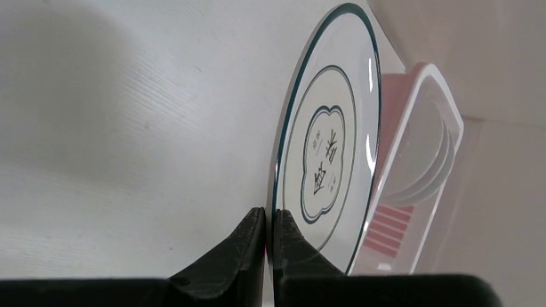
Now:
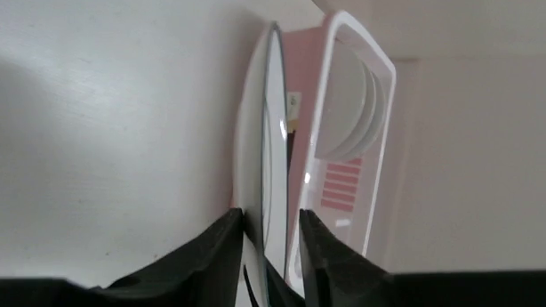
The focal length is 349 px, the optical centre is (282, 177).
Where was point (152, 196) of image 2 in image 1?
[221, 203]
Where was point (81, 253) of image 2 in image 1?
[151, 242]
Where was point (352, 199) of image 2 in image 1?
[397, 245]
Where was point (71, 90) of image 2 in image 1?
[181, 93]
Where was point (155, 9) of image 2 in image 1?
[263, 34]
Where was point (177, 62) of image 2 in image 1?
[270, 84]
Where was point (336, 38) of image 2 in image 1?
[420, 88]
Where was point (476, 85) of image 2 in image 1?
[542, 157]
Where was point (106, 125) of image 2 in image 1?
[200, 130]
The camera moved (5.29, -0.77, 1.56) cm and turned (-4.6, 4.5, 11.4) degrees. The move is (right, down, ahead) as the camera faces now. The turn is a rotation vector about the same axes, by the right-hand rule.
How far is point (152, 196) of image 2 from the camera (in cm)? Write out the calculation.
In image 1: (221, 203)
Lens distortion: small
With the camera's turn undone = (221, 203) rotated by (4.6, -4.5, -11.4) degrees = (196, 190)
Parallax in x = 196 - 152 = 44 px
Pixels from centre = 196 - 282 = -86 px
Depth = (focal length × move right - pixels from centre × move ahead) / parallax = (349 × 5.29 - (-86) × 1.56) / 44 = (1846.21 - (-134.16)) / 44 = 1980.37 / 44 = 45.0 cm
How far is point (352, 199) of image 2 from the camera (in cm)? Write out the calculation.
In image 1: (397, 245)
Lens distortion: small
With the camera's turn undone = (397, 245) rotated by (4.6, -4.5, -11.4) degrees = (375, 195)
Parallax in x = 375 - 352 = 23 px
Pixels from centre = 375 - 282 = 93 px
Depth = (focal length × move right - pixels from centre × move ahead) / parallax = (349 × 5.29 - 93 × 1.56) / 23 = (1846.21 - 145.08) / 23 = 1701.13 / 23 = 74.0 cm
